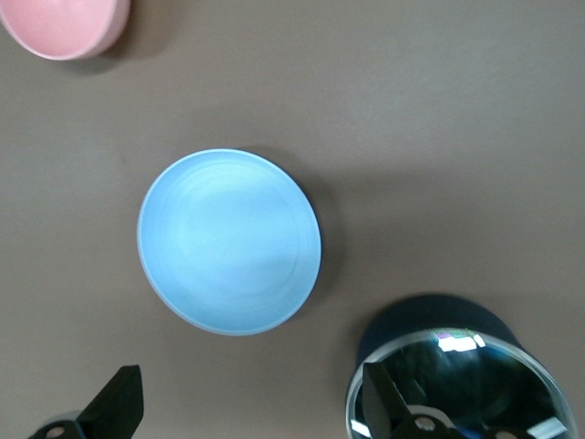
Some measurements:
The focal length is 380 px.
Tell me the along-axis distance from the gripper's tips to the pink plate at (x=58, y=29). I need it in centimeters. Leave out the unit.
26.5

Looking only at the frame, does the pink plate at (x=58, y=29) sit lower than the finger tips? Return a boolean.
False

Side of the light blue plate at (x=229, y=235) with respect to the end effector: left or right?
left

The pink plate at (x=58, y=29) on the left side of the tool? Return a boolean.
True

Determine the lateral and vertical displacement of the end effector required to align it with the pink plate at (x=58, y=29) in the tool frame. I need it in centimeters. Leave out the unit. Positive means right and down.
[-22.0, -24.9]

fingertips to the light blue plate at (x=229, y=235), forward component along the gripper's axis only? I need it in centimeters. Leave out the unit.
25.6

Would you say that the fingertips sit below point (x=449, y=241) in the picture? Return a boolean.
True

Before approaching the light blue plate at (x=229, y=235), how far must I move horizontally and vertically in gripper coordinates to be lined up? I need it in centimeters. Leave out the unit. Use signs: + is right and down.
[-4.0, -2.9]

